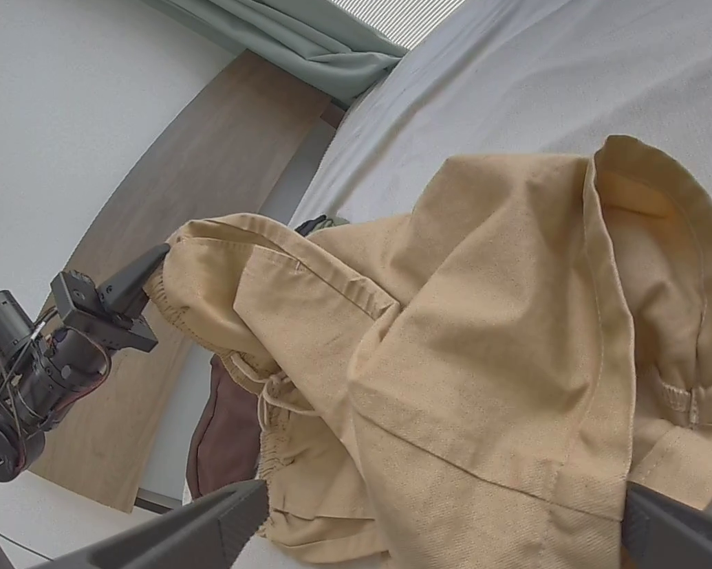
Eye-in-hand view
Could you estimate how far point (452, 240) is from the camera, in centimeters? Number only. 17.8
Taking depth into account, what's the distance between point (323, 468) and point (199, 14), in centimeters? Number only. 146.4
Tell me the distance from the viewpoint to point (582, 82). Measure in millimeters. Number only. 222
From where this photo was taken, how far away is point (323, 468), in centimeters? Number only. 25.5
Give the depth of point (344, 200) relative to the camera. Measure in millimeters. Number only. 628
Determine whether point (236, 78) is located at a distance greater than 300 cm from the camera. no
